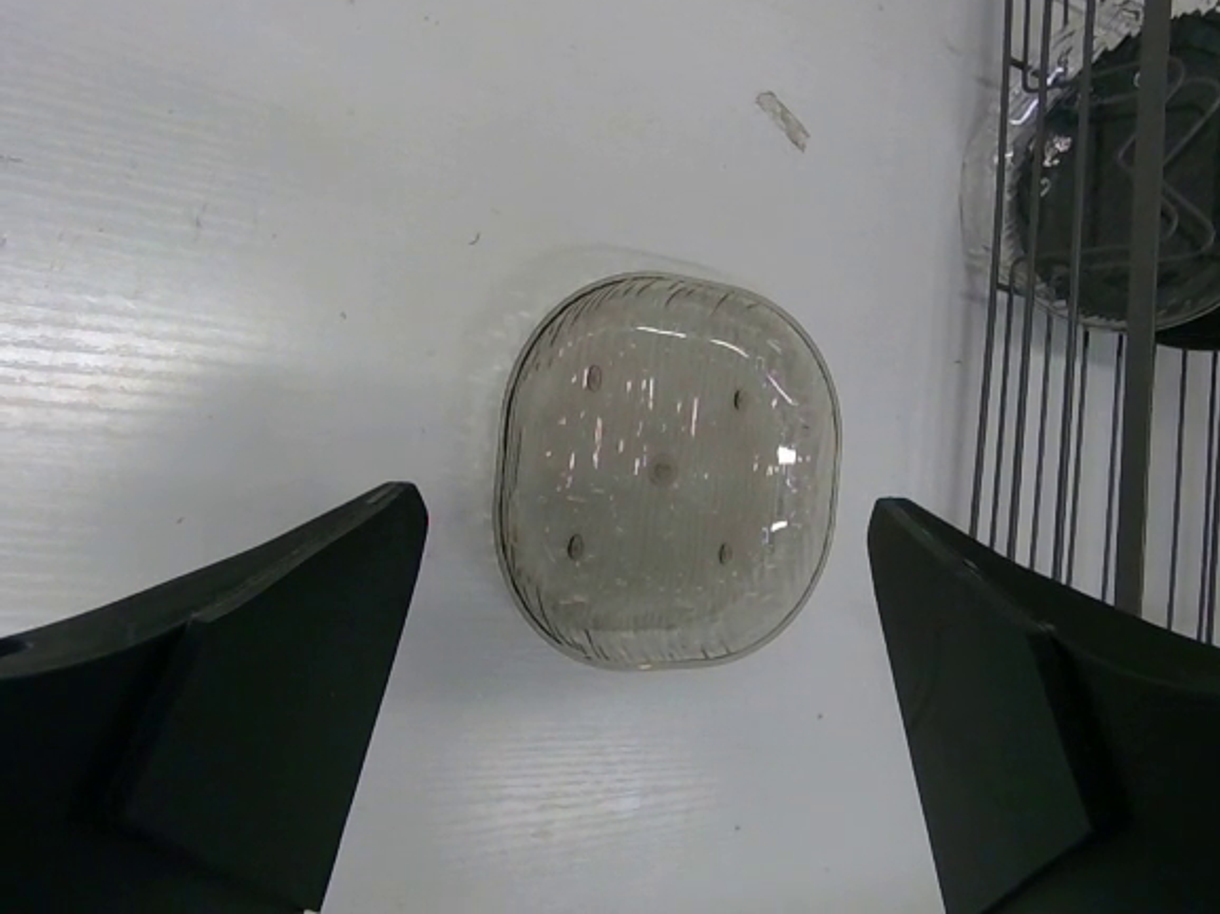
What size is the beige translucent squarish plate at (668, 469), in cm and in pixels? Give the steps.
Physical size ≈ 15.2 cm
Edges: (650, 668), (685, 277)
Size in the image = √((685 - 650)² + (668 - 277)²) = 393 px
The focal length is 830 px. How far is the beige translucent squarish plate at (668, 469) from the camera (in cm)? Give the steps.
Distance from the camera = focal length · physical size / size in the image = 830 · 15.2 / 393 = 32.1 cm
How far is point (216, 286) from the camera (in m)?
0.247
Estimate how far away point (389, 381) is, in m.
0.271
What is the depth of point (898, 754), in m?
0.382
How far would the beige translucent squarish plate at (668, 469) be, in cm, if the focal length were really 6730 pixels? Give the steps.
Distance from the camera = focal length · physical size / size in the image = 6730 · 15.2 / 393 = 260.3 cm
